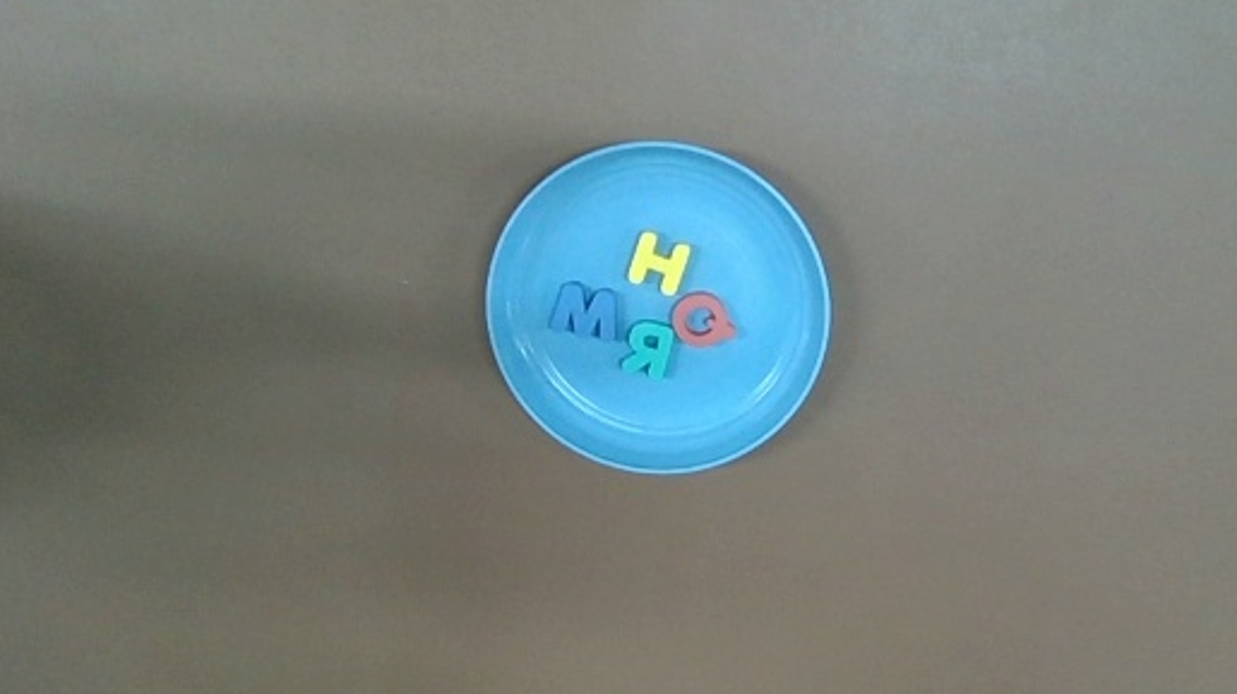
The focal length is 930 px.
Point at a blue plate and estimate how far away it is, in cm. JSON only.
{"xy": [654, 279], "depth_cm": 54.6}
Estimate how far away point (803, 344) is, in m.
0.553
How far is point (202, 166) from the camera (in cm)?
53.3
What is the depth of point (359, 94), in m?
0.519
